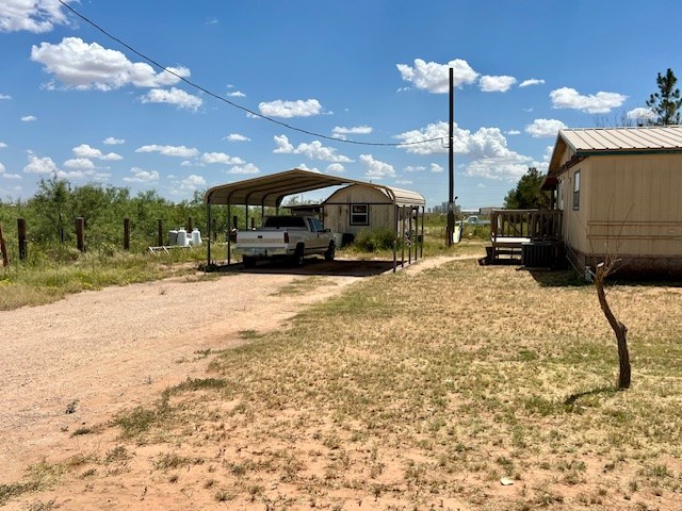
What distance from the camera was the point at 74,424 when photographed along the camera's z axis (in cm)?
480

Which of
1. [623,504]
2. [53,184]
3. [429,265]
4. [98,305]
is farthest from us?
[53,184]

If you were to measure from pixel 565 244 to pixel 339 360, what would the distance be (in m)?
12.5

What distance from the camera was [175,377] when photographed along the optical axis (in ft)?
19.9

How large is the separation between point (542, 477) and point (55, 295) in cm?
1103

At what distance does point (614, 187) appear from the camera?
43.3 ft

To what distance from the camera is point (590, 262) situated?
43.6 feet

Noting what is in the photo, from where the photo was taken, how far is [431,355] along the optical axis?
22.0ft

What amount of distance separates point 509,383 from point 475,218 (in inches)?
1883

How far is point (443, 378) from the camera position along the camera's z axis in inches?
227

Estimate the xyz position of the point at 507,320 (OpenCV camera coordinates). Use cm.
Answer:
(255, 100, 877)

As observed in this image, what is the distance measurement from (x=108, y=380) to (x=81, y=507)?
2.85 m

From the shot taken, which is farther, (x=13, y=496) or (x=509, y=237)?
(x=509, y=237)

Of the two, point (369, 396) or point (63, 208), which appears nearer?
point (369, 396)

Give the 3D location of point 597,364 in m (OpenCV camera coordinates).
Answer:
(2.77, 1.18, 6.19)

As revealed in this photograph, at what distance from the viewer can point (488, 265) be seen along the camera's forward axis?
18.0 metres

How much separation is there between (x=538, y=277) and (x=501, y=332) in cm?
715

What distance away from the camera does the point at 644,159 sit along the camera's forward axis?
1302cm

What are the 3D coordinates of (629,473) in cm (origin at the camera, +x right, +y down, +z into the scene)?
(185, 140, 369)

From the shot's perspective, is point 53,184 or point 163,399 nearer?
point 163,399

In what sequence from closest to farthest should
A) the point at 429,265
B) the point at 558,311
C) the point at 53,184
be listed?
the point at 558,311 → the point at 429,265 → the point at 53,184

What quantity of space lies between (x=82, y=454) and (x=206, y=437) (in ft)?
2.86

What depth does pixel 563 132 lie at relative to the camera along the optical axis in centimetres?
1589
